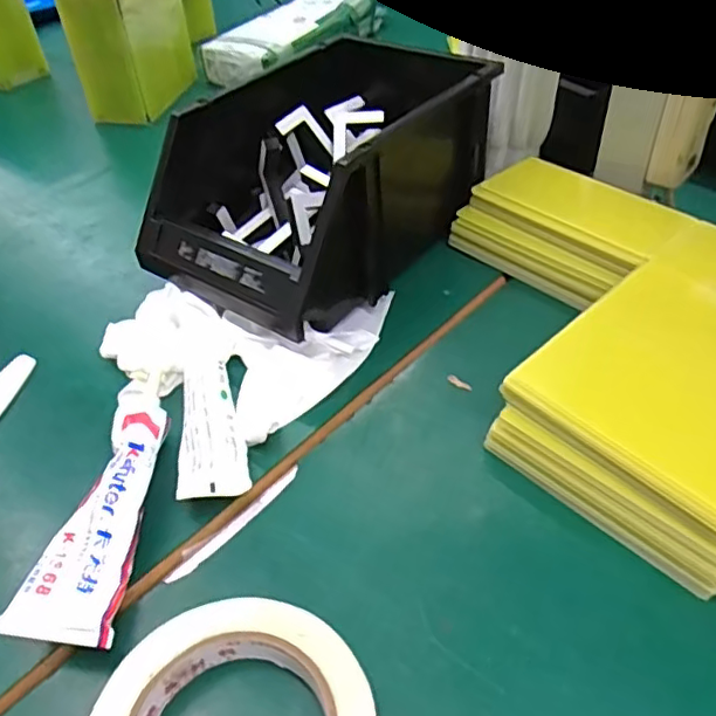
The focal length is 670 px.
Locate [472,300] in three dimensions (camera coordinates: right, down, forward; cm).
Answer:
(8.3, -4.2, 48.7)

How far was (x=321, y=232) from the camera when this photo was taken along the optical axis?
1.298 feet

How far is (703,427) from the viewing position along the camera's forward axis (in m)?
0.362

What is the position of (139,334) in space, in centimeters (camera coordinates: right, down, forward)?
(-14.7, -1.6, 45.2)

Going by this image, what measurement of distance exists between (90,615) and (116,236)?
14.05 inches

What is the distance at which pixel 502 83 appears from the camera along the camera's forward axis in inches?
20.29

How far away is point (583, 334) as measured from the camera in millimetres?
392

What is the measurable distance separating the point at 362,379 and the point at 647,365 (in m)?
0.169

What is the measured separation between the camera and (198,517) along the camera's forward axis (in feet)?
1.187

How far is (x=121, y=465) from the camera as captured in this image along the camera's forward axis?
14.02 inches

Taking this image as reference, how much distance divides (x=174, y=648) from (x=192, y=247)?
262 mm

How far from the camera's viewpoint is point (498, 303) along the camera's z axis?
485 mm

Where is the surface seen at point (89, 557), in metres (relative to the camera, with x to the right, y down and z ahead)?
(-0.129, 0.096, 0.323)

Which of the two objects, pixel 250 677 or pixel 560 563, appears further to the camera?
pixel 560 563

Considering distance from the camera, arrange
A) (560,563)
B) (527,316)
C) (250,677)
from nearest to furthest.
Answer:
(250,677), (560,563), (527,316)

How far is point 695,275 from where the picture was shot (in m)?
0.412

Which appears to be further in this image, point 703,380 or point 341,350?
point 341,350

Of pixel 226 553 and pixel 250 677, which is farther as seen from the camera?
pixel 226 553

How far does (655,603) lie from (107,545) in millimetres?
266

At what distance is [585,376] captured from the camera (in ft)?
1.245

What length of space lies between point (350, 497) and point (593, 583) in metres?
0.131

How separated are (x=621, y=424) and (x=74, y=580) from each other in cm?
29.0

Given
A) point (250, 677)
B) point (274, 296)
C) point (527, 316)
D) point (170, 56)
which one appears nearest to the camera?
point (250, 677)
